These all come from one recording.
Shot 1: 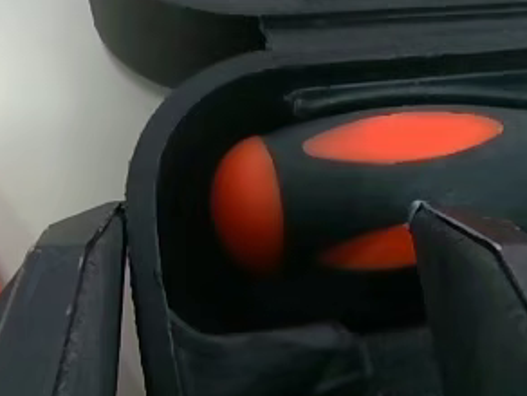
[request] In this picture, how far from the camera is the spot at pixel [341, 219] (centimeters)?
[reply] ~11.3 cm.
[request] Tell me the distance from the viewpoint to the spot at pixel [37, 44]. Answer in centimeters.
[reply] ~16.4 cm.
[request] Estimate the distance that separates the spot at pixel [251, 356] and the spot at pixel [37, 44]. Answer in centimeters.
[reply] ~10.1 cm.
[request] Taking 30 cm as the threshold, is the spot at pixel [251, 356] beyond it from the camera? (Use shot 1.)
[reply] No.
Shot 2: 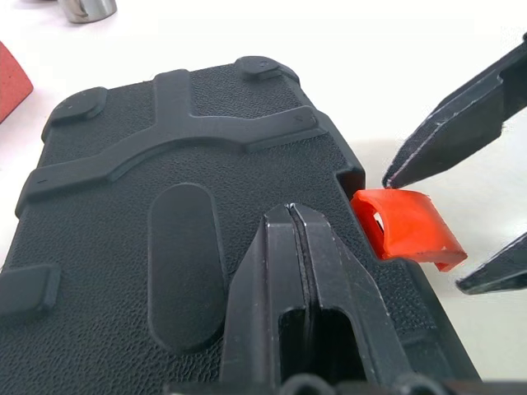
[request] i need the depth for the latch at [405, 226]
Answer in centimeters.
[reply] ~10.8 cm.
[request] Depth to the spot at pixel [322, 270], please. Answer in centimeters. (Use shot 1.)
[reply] ~11.7 cm.
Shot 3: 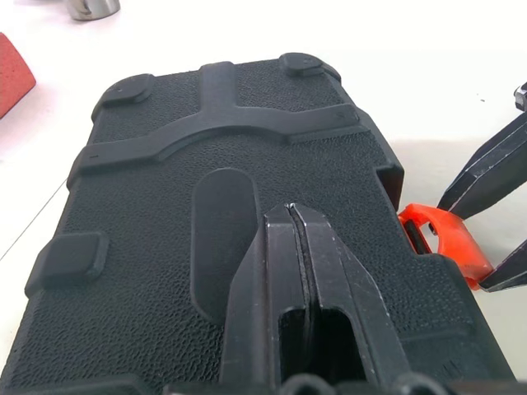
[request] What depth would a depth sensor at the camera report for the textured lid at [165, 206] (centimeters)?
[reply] ~12.2 cm.
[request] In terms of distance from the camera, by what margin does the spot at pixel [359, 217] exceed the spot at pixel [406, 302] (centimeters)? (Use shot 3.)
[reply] ~2.1 cm.
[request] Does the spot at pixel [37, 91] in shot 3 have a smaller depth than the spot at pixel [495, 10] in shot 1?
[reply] No.
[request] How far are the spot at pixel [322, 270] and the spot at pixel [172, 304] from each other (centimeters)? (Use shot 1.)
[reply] ~2.6 cm.
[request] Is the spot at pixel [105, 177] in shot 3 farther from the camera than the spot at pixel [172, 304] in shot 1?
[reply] Yes.
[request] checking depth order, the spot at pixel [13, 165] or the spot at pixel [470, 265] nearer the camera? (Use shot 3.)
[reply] The spot at pixel [470, 265].
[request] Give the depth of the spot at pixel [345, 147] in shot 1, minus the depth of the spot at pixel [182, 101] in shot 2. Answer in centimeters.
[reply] -4.2 cm.
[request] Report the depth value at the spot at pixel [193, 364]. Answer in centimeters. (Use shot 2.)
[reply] ~8.4 cm.
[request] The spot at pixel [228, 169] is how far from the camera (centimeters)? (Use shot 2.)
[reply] ~12.7 cm.
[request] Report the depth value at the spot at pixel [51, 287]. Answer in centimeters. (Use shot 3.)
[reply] ~10.5 cm.
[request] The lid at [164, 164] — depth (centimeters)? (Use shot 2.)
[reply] ~13.4 cm.
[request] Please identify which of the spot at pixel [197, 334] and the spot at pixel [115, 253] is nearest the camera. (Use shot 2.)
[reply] The spot at pixel [197, 334].
